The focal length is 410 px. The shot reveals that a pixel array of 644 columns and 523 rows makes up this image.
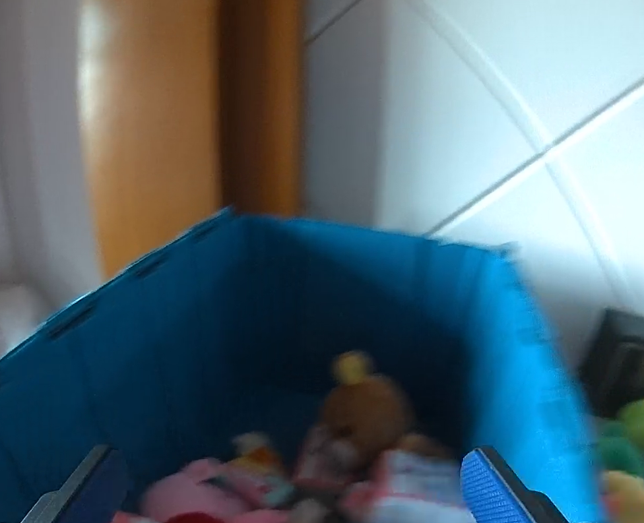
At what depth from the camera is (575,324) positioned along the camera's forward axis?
27.71 inches

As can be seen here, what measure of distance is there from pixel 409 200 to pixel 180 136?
409 mm

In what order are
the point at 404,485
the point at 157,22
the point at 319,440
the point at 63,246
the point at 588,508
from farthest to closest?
1. the point at 63,246
2. the point at 157,22
3. the point at 319,440
4. the point at 404,485
5. the point at 588,508

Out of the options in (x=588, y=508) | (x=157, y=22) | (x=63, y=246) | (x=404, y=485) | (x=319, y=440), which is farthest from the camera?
(x=63, y=246)

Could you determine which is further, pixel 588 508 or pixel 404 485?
pixel 404 485

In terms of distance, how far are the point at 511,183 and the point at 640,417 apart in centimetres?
45.3

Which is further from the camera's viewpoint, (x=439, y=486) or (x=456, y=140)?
(x=456, y=140)

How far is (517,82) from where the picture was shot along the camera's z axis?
60.1cm

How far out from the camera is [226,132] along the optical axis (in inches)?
25.62

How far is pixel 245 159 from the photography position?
0.660 m

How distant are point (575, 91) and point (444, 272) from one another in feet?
1.420

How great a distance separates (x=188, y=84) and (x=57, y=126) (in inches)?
23.04

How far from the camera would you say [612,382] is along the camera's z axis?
0.583m

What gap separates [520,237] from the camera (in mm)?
688

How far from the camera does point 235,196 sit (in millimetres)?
687

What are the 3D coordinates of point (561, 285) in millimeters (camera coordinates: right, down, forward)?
(463, 28, 693)

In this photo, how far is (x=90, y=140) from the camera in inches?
26.09

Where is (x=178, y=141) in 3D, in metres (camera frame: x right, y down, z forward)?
(-0.230, -0.205, 0.625)

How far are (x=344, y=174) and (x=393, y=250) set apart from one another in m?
0.250

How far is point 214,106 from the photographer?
1.970 ft

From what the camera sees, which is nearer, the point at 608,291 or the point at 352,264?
the point at 352,264

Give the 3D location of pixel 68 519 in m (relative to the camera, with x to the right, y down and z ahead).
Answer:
(-0.057, 0.056, 0.065)

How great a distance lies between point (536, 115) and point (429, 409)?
20.88 inches
